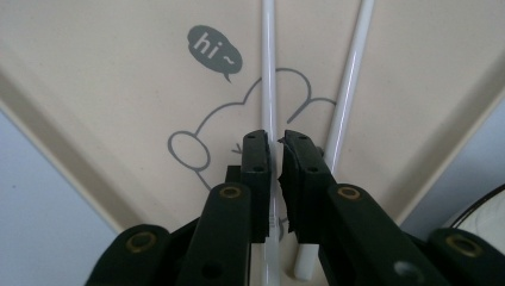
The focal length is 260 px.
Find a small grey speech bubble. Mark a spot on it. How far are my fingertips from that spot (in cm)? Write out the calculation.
Where the fingertips would meet: at (272, 158), depth ≈ 11.2 cm
Small grey speech bubble: at (212, 50), depth ≈ 12.8 cm
Forward = object depth - fingertip depth = 12.8 - 11.2 = 1.6 cm
Right of the fingertips ≈ -2.8 cm
Down from the fingertips ≈ -5.2 cm
Total distance = √(forward² + right² + down²) = √(1.6² + (-2.8)² + (-5.2)²) = 6.1 cm
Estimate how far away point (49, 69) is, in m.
0.124
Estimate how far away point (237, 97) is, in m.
0.124
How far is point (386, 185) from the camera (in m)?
0.120
